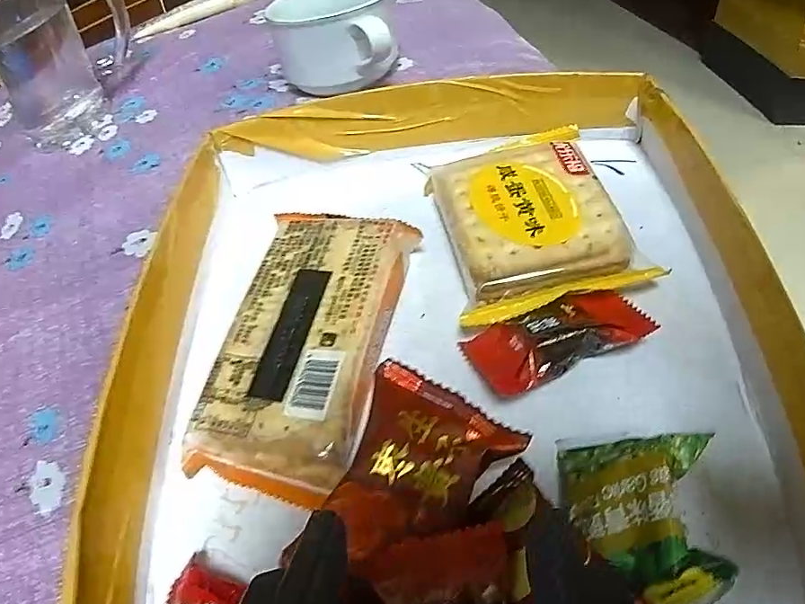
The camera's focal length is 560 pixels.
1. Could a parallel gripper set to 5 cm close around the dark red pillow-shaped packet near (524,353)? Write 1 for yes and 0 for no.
1
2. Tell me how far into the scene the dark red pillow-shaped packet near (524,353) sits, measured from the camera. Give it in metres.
0.186 m
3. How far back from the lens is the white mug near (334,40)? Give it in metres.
0.291 m
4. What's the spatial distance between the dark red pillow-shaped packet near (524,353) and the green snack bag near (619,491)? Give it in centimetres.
6.0 cm
